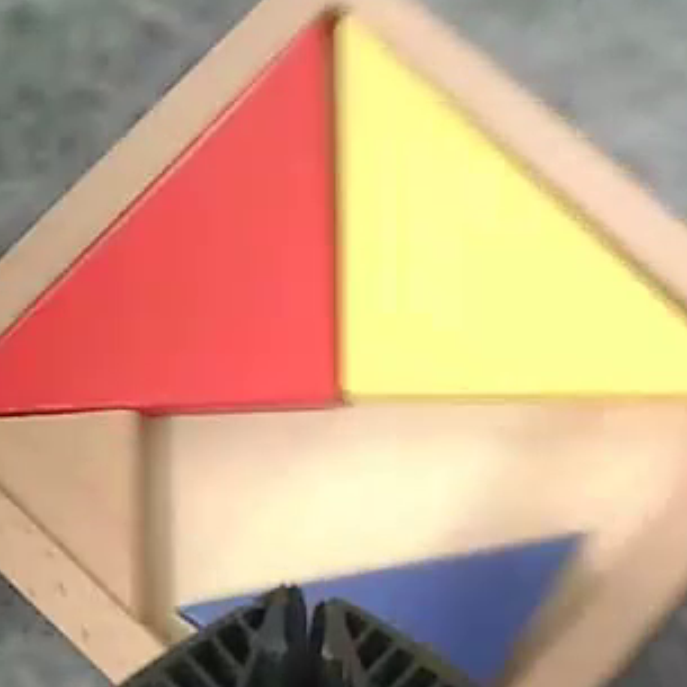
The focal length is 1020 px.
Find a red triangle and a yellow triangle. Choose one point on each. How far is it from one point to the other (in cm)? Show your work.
Red triangle: pixel (197, 305), depth ≈ 17.9 cm
Yellow triangle: pixel (483, 291), depth ≈ 17.9 cm
Gap across the image ≈ 5.0 cm
Depth gap = 17.9 − 17.9 = 0.0 cm
Distance = √(gap across the image² + depth gap²) = √(5.0² + 0.0²) = 5.0 cm
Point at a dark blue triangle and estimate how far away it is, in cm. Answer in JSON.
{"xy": [467, 607], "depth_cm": 17.3}
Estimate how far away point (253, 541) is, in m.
0.180
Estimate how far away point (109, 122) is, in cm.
19.6
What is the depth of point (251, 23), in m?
0.189
